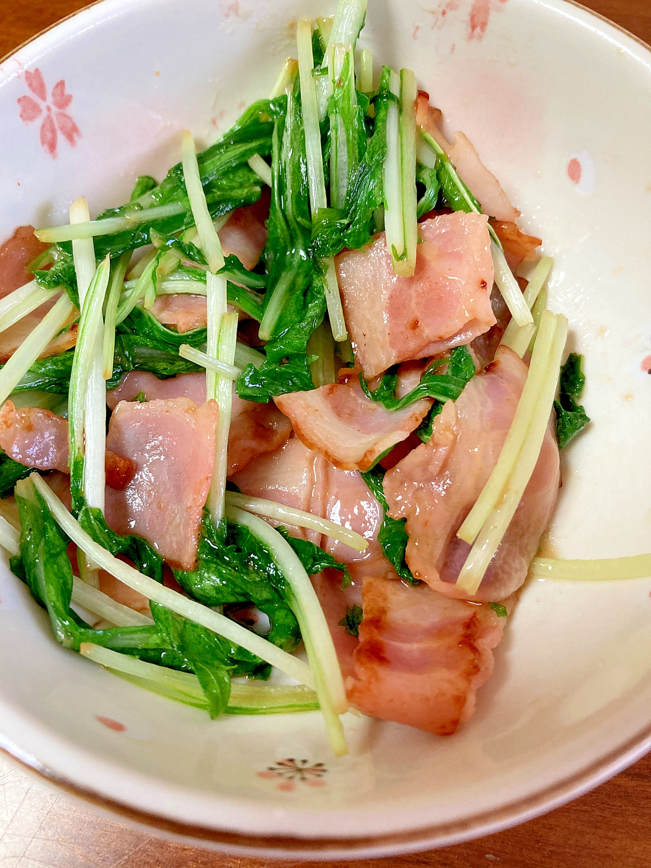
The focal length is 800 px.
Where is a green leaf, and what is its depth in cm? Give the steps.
Pixel: (358, 188)
Endpoints: (334, 254), (389, 70)
Span in the image = √((389 − 334)² + (254 − 70)²) = 192 px
Actual span ≈ 4.4 cm
Depth = focal length × actual span / span in the image = 800 × 4.4 / 192 = 18.3 cm
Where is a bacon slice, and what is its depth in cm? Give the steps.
Pixel: (461, 482)
Endpoints: (449, 595), (503, 347)
Span in the image = √((503 − 449)² + (595 − 347)²) = 254 px
Actual span ≈ 5.4 cm
Depth = focal length × actual span / span in the image = 800 × 5.4 / 254 = 17.0 cm
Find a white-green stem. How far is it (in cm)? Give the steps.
Pixel: (170, 595)
Endpoints: (29, 478), (313, 684)
Span in the image = √((313 − 29)² + (684 − 478)²) = 351 px
Actual span ≈ 7.2 cm
Depth = focal length × actual span / span in the image = 800 × 7.2 / 351 = 16.4 cm
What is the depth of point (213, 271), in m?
0.186
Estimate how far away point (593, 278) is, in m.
0.193
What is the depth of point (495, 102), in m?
0.196
